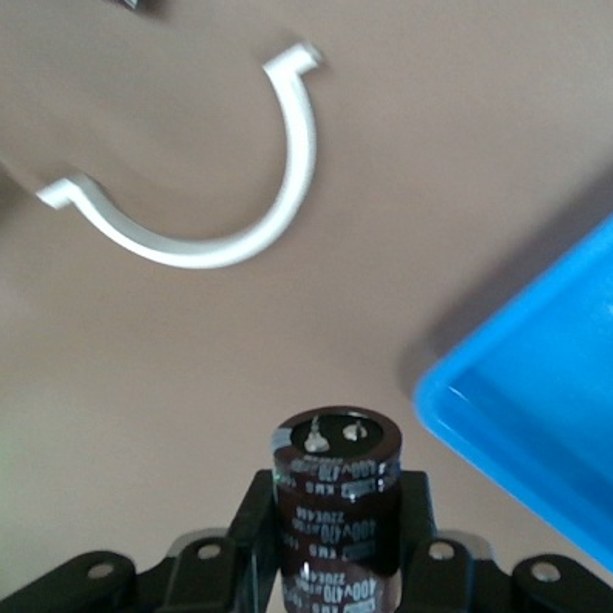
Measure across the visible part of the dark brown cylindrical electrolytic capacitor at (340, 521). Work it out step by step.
True size: about 2.8 cm
Edge pixels: (280, 521), (399, 521)
Size in the image = 399 - 280 = 119 px
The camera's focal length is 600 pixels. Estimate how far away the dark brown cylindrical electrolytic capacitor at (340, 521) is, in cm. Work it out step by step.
Depth = focal length * true size / size in the image = 600 * 2.8 / 119 = 14.1 cm
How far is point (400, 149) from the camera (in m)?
0.37
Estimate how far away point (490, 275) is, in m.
0.41
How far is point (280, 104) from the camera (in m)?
0.36
